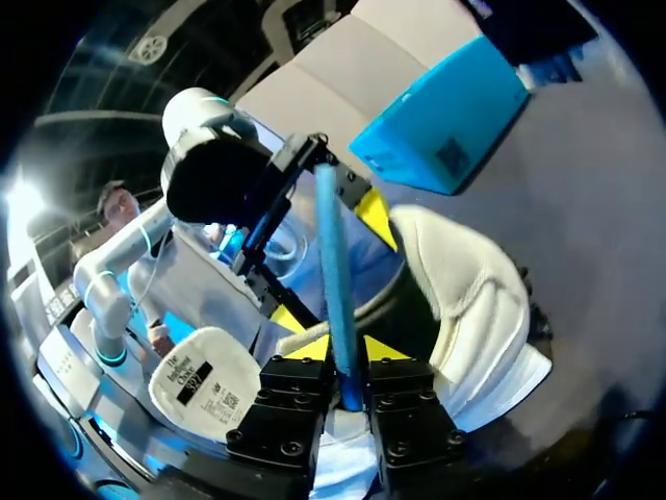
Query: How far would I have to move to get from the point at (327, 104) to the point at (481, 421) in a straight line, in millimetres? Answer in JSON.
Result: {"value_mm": 1993}
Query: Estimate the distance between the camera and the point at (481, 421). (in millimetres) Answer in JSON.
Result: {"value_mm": 83}
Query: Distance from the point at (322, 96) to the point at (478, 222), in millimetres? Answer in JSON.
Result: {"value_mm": 1873}
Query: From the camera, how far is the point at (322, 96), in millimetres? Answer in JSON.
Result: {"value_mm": 1491}
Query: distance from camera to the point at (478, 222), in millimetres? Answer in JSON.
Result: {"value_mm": 207}
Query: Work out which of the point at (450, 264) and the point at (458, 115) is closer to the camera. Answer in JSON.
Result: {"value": "point at (450, 264)"}
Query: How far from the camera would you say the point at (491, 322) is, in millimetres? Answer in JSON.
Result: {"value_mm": 68}
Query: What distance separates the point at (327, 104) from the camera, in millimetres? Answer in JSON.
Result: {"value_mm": 1514}
